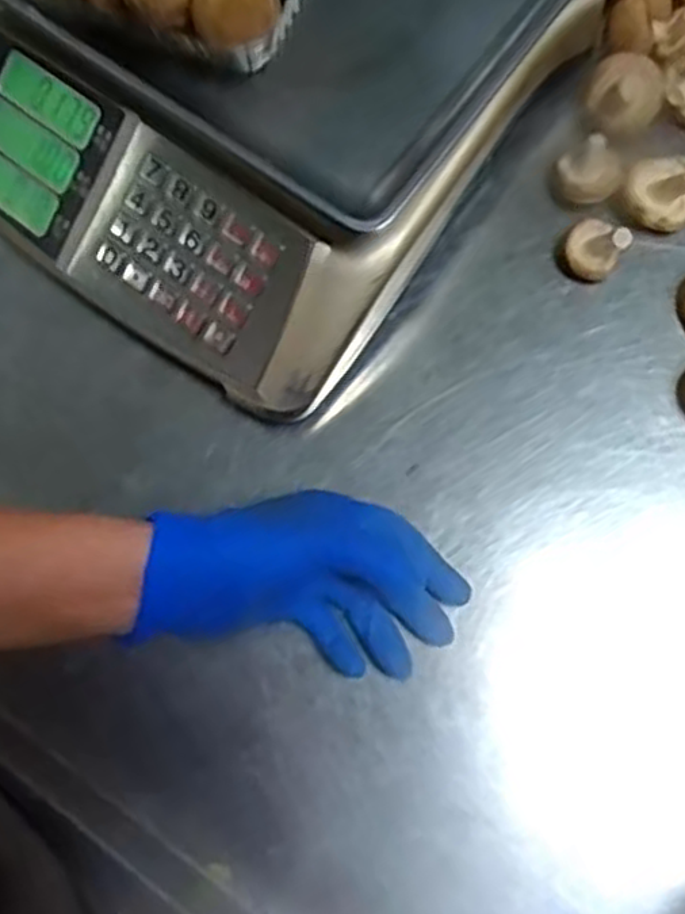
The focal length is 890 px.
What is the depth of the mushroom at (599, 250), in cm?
52.7
